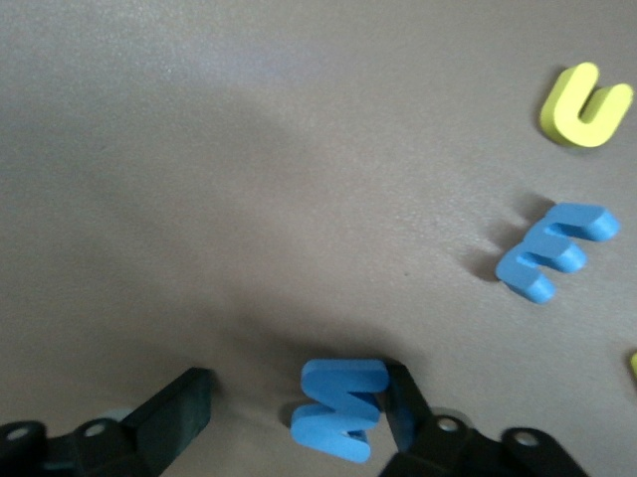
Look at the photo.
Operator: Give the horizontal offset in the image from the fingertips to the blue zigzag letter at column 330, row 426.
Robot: Right 1.4 centimetres
